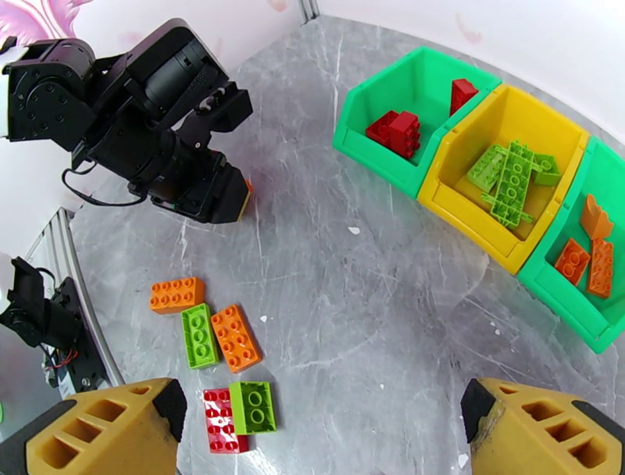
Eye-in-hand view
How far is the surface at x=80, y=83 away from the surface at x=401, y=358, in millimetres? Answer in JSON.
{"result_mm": 326}
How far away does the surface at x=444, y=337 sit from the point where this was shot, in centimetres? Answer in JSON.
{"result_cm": 26.8}
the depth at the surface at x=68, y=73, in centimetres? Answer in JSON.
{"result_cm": 13.2}
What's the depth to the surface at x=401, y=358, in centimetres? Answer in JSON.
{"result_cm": 26.7}
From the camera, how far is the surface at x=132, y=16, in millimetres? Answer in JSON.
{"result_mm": 411}
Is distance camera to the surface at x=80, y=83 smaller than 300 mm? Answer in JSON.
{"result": true}
